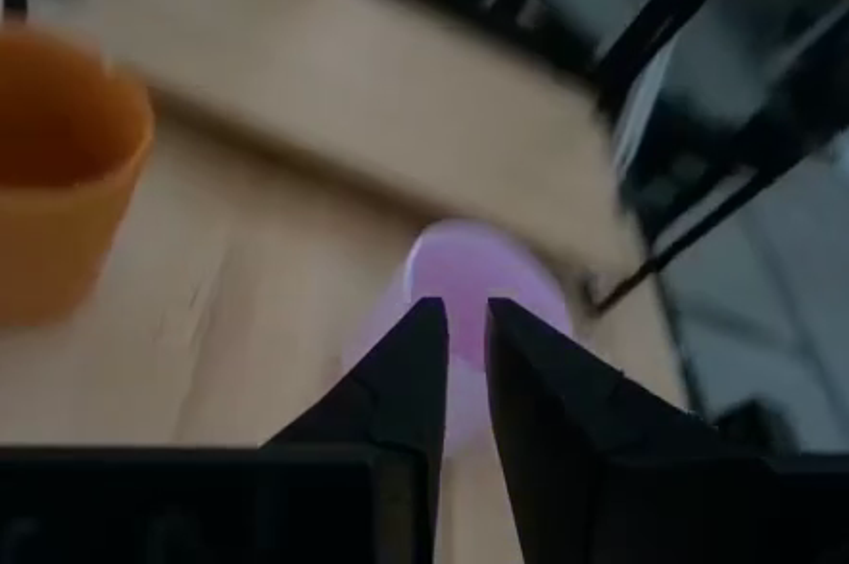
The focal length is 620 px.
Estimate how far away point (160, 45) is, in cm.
35.5
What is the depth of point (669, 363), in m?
0.473
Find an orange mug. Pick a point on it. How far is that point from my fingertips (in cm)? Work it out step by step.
Where the fingertips would meet: at (472, 333), depth ≈ 11.0 cm
Orange mug: at (8, 123), depth ≈ 26.5 cm
Ahead = object depth - fingertip depth = 26.5 - 11.0 = 15.5 cm
Right of the fingertips ≈ -18.5 cm
Down from the fingertips ≈ -6.2 cm
Distance = sqrt(ahead^2 + right^2 + down^2) = sqrt(15.5^2 + (-18.5)^2 + (-6.2)^2) = 24.9 cm
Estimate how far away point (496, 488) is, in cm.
33.0
